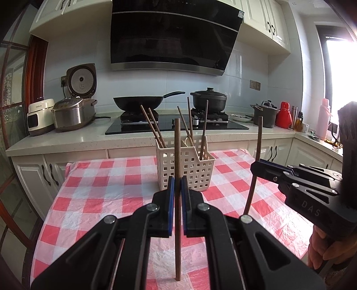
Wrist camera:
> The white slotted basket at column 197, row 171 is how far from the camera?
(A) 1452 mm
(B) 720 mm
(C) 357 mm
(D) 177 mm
C
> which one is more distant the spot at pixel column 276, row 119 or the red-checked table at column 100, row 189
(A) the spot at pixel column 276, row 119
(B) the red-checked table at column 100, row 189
A
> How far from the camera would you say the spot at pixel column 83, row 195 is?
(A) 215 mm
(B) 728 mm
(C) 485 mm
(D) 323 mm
D
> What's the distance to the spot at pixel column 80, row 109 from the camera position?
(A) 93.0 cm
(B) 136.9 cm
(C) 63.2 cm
C
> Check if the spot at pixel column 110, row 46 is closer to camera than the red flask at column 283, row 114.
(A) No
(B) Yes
B
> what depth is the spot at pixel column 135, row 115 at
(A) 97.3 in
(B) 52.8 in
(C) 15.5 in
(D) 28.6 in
D
